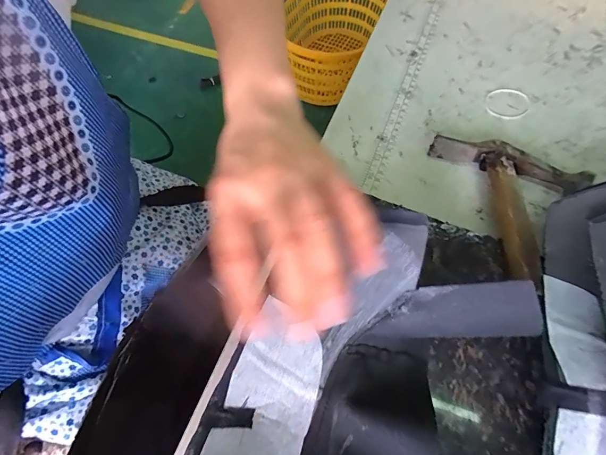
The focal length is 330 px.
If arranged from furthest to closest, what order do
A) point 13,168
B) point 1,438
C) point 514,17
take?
point 514,17, point 1,438, point 13,168

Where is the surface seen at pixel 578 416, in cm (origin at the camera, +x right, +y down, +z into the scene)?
(16.4, 11.2, 19.4)

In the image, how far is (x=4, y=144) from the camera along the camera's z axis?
0.488 ft

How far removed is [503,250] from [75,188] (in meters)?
0.312

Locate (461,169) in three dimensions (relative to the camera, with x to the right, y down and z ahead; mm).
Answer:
(164, -60, 336)

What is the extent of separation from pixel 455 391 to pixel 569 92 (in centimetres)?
37.9

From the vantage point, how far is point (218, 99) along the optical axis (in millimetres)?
1387

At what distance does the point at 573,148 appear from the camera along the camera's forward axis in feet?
1.149

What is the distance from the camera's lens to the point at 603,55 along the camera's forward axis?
408 mm

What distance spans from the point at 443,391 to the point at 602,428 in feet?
0.278

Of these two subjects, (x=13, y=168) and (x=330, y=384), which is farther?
(x=330, y=384)

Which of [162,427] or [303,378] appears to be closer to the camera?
[303,378]

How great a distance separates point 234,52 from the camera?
23.7 centimetres

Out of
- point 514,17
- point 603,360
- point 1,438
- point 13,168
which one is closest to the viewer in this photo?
point 13,168

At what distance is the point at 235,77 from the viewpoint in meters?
0.236

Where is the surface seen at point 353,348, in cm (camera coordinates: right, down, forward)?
(3.5, 8.4, 22.5)

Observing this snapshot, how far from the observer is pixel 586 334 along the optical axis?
215mm

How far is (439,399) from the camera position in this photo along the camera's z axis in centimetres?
22.9

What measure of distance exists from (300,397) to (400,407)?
2.60 inches

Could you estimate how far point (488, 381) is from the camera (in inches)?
9.21

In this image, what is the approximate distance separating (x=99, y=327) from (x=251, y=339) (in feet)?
0.633

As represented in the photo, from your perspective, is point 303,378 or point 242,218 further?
point 303,378

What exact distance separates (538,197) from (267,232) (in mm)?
302
